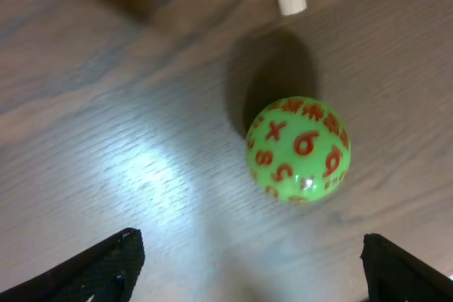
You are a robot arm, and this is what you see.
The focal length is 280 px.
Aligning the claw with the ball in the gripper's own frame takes 2.5 cm to the right and 1.6 cm up.
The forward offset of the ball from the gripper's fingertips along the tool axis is 6.4 cm.
